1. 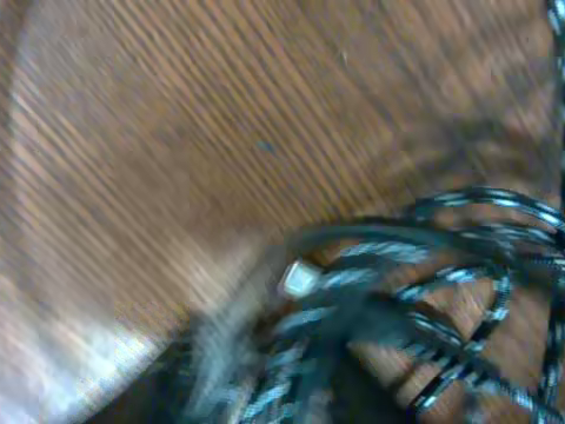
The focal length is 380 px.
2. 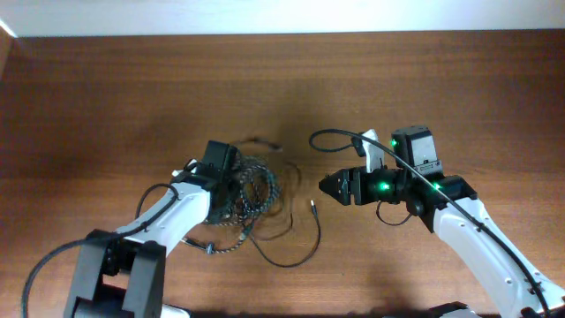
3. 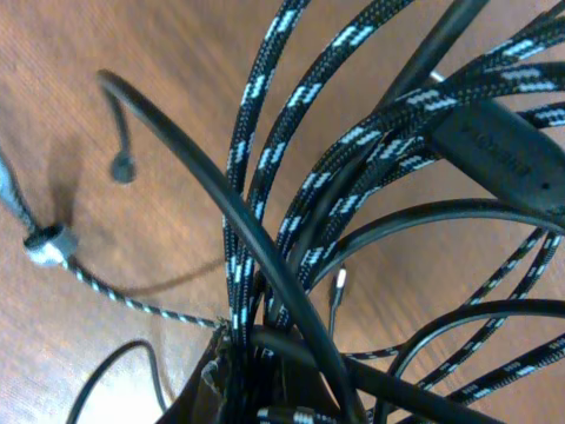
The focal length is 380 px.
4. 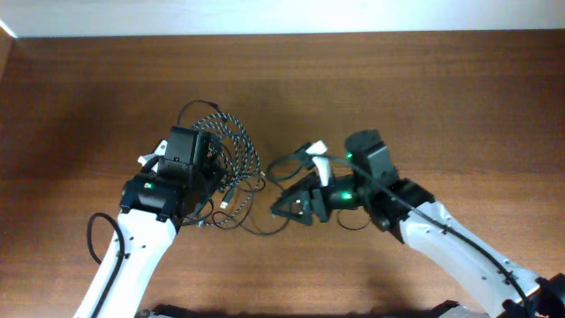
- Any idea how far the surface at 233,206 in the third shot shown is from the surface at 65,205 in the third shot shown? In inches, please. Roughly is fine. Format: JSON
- {"answer_in": 7}
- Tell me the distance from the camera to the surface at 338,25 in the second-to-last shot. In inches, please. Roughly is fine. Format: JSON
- {"answer_in": 10}
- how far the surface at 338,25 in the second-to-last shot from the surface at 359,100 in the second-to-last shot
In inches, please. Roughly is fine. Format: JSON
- {"answer_in": 2}
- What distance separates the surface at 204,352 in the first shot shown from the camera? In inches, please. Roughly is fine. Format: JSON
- {"answer_in": 4}
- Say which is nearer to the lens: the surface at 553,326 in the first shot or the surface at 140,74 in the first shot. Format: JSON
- {"answer": "surface at 140,74 in the first shot"}
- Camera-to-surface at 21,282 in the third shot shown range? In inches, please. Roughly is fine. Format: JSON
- {"answer_in": 8}
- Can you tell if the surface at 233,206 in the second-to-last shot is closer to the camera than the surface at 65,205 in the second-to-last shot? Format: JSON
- {"answer": true}
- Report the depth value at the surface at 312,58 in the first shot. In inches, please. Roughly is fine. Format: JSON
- {"answer_in": 3}
